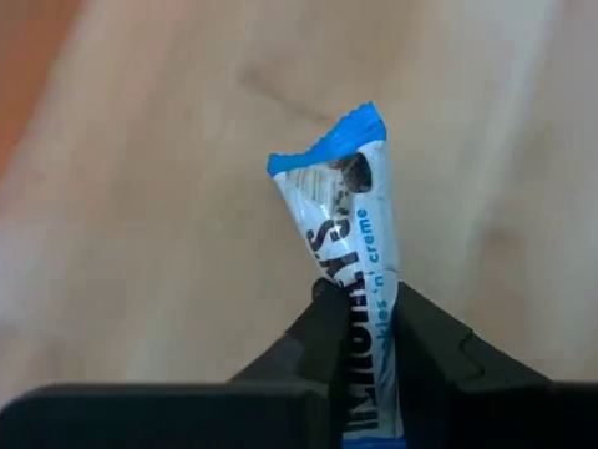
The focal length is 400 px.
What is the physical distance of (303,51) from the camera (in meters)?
0.13

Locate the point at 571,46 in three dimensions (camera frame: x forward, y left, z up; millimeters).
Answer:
(127, -91, 59)

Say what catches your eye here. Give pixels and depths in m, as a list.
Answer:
- blue-and-white candy (348, 237): 0.093 m

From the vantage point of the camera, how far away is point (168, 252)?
0.411ft

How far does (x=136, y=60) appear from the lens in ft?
0.42

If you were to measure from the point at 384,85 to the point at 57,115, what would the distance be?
0.10 metres

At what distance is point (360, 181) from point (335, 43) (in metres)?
0.06

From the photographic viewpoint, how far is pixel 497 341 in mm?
122

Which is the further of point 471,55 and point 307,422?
point 471,55

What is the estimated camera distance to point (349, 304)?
89 millimetres

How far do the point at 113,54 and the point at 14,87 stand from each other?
31 mm

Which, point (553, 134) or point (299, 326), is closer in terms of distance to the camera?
point (299, 326)

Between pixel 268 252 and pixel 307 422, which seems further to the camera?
pixel 268 252

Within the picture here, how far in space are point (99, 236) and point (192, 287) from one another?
0.03 metres

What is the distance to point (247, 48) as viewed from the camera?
129 millimetres

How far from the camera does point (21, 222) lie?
0.13 m

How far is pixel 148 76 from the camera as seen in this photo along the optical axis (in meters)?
0.13

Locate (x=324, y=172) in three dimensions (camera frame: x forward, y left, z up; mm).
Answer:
(98, -6, 13)
